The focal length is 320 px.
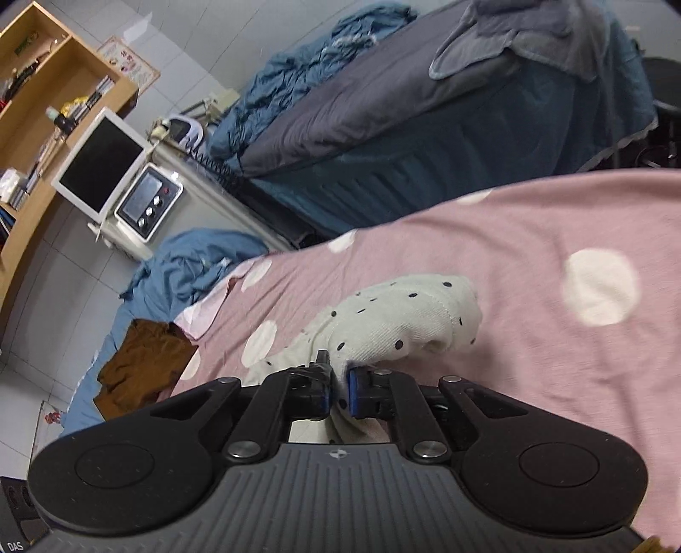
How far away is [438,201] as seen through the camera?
0.907m

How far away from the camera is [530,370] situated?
0.654 ft

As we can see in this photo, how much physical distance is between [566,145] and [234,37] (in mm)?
1917

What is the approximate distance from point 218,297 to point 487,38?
0.733 m

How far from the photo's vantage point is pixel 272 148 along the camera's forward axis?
1.122 m

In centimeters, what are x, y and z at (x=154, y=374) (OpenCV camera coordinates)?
(-39.1, 19.8, 54.9)

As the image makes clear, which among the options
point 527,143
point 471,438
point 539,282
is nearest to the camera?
point 471,438

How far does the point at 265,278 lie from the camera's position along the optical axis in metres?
0.526

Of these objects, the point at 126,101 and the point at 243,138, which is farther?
the point at 243,138

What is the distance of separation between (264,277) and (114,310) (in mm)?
1211

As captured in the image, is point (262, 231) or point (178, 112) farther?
point (178, 112)

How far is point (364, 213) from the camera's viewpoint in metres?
1.194

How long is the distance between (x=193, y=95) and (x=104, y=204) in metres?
1.447

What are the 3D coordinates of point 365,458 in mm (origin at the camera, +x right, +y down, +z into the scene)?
(4, 35, 54)

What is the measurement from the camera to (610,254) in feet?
0.643

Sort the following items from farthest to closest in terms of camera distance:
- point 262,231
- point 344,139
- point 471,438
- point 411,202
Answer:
point 262,231
point 411,202
point 344,139
point 471,438

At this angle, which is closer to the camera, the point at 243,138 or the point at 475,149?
the point at 475,149

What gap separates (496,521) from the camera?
35 millimetres

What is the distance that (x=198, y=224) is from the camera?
39.83 inches

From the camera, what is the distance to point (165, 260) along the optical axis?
0.706m

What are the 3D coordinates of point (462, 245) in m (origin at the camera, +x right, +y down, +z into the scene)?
(0.123, -0.035, 0.311)

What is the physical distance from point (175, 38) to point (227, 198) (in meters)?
1.746

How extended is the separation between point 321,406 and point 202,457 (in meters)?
0.050
